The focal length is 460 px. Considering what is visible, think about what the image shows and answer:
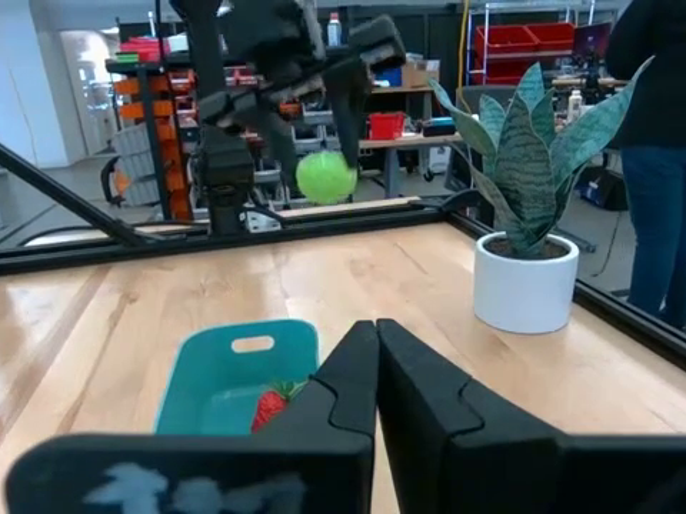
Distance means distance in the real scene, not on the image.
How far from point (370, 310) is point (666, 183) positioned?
4.451 ft

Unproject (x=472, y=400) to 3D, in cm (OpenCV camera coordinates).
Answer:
(1.8, 2.1, 6.7)

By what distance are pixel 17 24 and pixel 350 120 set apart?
5.272 metres

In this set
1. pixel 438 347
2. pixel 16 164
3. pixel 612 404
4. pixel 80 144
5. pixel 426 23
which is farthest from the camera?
pixel 80 144

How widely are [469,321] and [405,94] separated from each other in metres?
3.358

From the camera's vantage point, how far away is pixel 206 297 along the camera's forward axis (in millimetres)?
554

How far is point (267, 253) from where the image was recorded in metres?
0.683

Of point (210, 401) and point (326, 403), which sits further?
point (210, 401)

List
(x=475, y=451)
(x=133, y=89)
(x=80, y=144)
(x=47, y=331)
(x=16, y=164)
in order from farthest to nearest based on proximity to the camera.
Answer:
(x=80, y=144) > (x=133, y=89) > (x=16, y=164) > (x=47, y=331) > (x=475, y=451)

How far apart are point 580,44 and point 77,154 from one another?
477.0 centimetres

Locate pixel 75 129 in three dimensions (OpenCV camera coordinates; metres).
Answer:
(-2.763, -1.316, 4.657)

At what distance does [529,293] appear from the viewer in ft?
1.420

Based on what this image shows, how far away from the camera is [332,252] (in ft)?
2.221

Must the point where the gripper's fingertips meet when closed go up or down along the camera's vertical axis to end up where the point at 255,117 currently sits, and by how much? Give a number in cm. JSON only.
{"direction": "up", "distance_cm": 13.6}

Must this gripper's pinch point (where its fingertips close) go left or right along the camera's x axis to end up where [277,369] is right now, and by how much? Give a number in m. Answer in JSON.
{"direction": "left", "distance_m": 0.060}

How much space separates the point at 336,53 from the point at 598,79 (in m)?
3.397

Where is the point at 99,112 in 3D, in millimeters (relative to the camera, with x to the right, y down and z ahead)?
(-2544, -1511, 4726)

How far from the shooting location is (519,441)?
1.64 inches

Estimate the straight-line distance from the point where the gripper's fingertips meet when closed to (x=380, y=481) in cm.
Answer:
22.6

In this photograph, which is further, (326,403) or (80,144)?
(80,144)

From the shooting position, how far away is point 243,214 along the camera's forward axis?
2.405 ft

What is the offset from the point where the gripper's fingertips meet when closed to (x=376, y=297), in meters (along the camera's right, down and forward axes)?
(0.031, 0.028, 0.424)

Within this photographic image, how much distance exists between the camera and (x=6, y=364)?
1.423 feet

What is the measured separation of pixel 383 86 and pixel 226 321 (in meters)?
3.292

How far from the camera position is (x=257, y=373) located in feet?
1.224

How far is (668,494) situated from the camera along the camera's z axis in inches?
1.43

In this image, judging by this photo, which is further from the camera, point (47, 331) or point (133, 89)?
point (133, 89)
